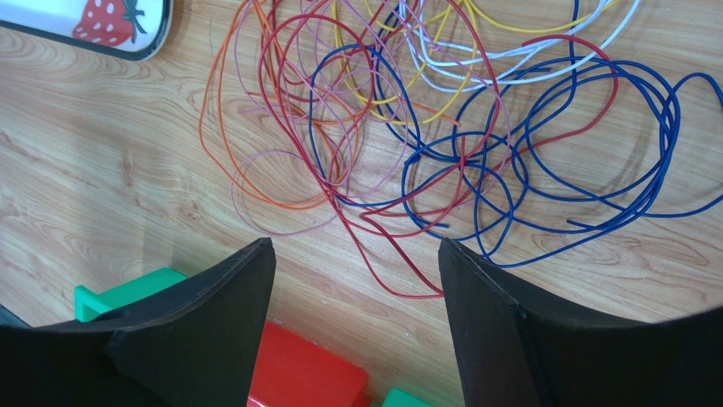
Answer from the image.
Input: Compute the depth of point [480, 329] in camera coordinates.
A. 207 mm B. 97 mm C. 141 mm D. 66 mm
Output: B.
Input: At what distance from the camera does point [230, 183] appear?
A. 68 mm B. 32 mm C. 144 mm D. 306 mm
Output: D.
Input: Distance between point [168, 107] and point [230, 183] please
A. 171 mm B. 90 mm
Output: B.
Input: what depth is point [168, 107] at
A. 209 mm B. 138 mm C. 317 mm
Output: C.
